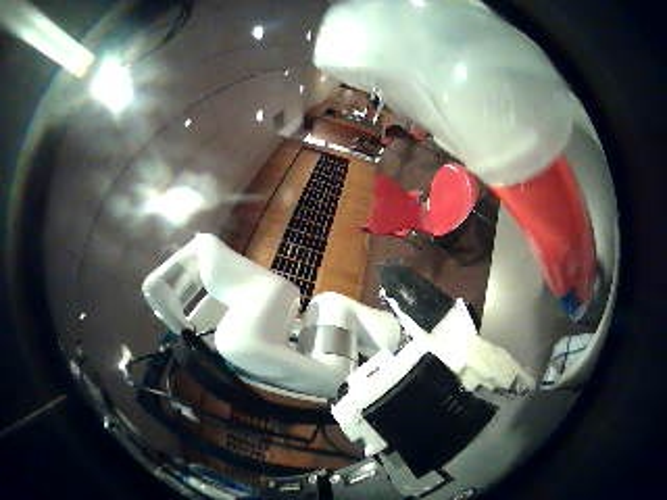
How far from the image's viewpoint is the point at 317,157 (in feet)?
12.44

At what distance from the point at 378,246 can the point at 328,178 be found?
6.692ft

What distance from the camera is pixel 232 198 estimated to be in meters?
2.87

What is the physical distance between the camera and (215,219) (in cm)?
259.4

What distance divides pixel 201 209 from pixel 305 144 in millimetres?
3172

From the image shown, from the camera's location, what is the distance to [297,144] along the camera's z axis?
12.600ft

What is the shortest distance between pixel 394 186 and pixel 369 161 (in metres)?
3.68

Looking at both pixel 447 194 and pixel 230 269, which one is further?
pixel 447 194

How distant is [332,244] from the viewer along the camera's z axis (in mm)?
3030

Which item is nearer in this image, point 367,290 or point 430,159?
point 430,159

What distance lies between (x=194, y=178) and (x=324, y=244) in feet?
8.16

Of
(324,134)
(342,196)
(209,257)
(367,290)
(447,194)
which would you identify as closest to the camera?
(209,257)

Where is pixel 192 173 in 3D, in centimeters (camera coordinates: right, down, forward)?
(-205.2, -107.0, 173.6)

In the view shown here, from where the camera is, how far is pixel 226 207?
276.8 centimetres

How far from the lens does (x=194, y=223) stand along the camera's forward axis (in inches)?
83.18

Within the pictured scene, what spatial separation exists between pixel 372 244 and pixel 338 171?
2025 millimetres

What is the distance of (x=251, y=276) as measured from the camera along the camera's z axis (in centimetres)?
22.1

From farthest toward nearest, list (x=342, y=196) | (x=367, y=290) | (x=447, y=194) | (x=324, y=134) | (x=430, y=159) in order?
(x=324, y=134), (x=342, y=196), (x=367, y=290), (x=430, y=159), (x=447, y=194)

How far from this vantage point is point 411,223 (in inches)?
37.75

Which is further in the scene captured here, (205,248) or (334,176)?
(334,176)

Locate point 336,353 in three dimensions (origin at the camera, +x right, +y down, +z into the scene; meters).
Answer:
(0.007, 0.137, 0.180)

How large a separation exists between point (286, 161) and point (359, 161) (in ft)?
6.34

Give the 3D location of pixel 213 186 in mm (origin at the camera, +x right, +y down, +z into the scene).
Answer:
(-2031, -1030, 2255)
